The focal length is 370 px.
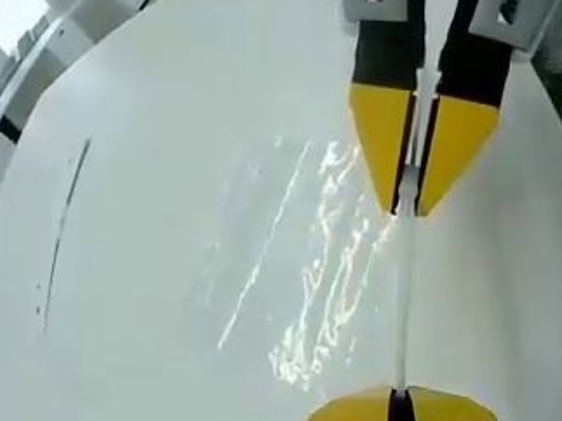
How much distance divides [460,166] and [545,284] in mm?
104

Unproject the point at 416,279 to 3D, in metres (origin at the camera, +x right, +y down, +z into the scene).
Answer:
(0.079, 0.041, 0.206)

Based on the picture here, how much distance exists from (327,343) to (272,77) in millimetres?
266

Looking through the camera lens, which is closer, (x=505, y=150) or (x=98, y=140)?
(x=505, y=150)

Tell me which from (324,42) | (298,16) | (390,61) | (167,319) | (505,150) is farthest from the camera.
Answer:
(298,16)

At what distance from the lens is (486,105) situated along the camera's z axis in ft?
0.381

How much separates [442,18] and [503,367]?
0.307 meters

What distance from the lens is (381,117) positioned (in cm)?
13.6

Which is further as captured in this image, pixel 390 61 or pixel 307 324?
pixel 307 324

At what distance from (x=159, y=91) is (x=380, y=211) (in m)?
0.387

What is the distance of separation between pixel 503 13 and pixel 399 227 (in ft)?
0.496

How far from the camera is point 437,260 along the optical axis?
205 mm

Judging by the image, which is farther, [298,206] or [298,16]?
[298,16]

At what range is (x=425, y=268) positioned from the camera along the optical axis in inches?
8.12

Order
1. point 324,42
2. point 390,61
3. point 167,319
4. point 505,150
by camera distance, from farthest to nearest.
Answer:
point 324,42, point 167,319, point 505,150, point 390,61

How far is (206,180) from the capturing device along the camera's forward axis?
342mm

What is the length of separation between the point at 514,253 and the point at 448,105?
0.376 ft

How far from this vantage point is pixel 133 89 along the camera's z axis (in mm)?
548

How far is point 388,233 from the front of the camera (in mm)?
229

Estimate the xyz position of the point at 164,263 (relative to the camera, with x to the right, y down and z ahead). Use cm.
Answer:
(-10.9, 4.6, 32.5)

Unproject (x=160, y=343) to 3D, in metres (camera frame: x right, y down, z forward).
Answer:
(-0.108, 0.108, 0.290)

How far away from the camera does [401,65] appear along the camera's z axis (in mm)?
126

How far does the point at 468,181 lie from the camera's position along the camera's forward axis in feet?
0.705
